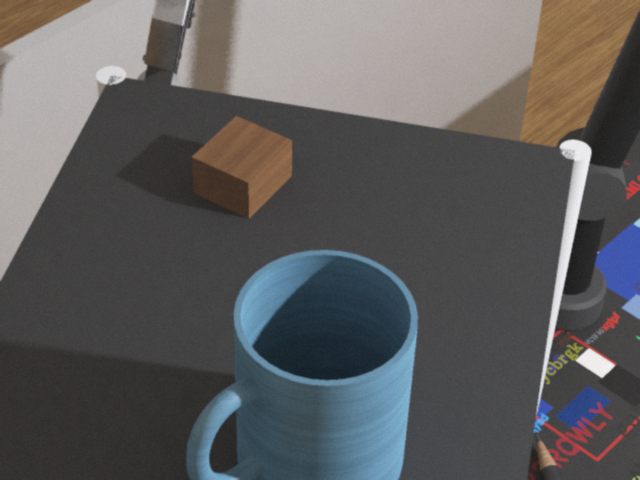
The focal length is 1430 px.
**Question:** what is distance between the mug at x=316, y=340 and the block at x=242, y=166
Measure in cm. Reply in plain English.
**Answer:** Measured in 3D, the distance from the mug at x=316, y=340 to the block at x=242, y=166 is 14.7 cm.

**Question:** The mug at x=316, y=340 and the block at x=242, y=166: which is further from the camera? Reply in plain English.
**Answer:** Between the block at x=242, y=166 and the mug at x=316, y=340, the one that lies farther from the camera is the block.

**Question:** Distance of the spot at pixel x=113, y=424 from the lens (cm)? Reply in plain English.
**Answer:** Along the camera's viewing axis, the spot at pixel x=113, y=424 is 70.7 cm out.

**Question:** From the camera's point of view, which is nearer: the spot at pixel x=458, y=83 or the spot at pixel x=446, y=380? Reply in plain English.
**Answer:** In the depth comparison of the spot at pixel x=458, y=83 and the spot at pixel x=446, y=380, the closer one is the spot at pixel x=446, y=380.

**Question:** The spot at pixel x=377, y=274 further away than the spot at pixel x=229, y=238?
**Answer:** No

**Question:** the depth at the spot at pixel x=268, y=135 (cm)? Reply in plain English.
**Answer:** From the lens, the spot at pixel x=268, y=135 is about 82.5 cm away.

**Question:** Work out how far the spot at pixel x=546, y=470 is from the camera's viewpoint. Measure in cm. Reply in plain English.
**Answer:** Measured from the camera, the spot at pixel x=546, y=470 is 119.7 cm away.

